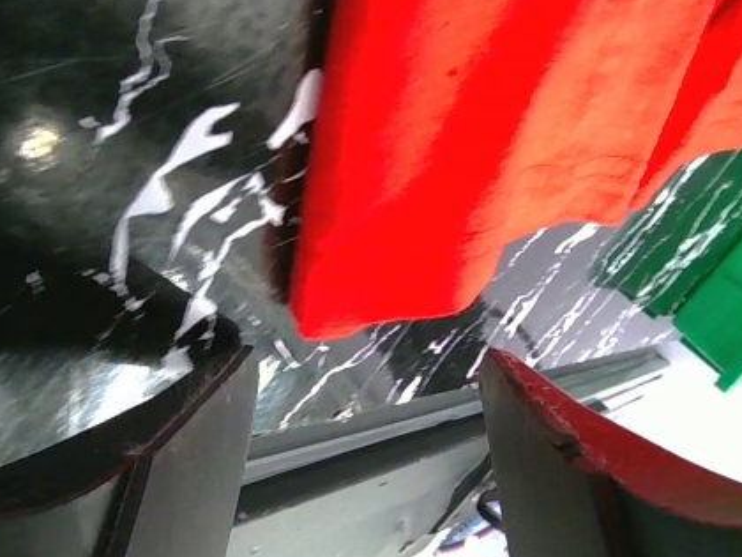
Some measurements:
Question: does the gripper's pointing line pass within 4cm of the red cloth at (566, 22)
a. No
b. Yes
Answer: a. No

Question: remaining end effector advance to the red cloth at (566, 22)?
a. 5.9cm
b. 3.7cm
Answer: b. 3.7cm

